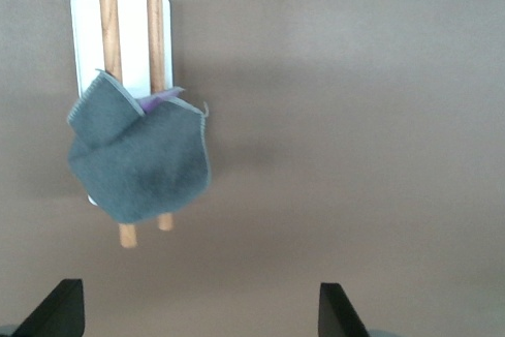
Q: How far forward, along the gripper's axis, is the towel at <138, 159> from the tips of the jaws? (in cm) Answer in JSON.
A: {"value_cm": 19.6}
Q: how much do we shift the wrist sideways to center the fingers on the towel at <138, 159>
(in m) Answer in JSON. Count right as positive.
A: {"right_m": -0.070}
